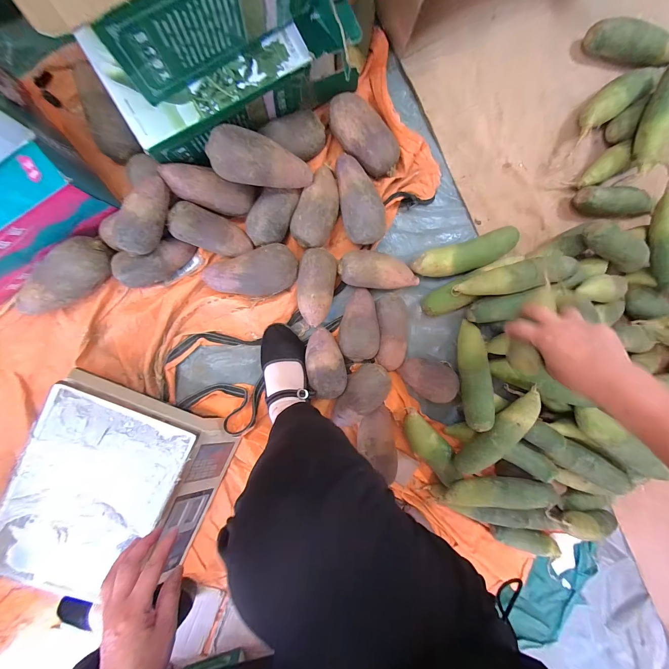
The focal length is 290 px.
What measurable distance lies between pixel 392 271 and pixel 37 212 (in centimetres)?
55.1

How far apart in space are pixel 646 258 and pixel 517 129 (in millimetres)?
369

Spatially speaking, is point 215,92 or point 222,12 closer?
point 222,12

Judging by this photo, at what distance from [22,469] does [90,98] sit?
0.599 meters

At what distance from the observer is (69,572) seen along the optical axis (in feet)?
1.638

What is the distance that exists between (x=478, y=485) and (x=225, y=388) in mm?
542

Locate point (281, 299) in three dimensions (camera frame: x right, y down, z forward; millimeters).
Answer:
(-103, -68, 567)

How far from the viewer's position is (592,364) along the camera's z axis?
12.29 inches

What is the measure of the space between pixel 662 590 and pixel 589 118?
1.214 metres

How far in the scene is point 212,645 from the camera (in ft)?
2.170

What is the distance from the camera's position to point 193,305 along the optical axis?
0.558 metres

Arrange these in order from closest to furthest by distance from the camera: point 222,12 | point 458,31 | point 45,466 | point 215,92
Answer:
1. point 222,12
2. point 215,92
3. point 45,466
4. point 458,31

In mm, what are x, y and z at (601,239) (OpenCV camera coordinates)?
(488, -174, 536)

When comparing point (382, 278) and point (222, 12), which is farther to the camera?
point (382, 278)

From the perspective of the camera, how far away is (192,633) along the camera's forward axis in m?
0.648

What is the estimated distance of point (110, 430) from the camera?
474mm

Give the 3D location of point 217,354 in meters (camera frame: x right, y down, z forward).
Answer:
(-0.232, 0.041, 0.582)

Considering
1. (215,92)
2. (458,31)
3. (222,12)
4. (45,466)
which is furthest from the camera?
(458,31)

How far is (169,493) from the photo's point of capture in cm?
50.1

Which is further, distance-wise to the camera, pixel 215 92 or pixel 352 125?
pixel 352 125

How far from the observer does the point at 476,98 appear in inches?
22.56

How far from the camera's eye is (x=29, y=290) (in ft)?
1.550

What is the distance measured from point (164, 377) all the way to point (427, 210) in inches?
24.45
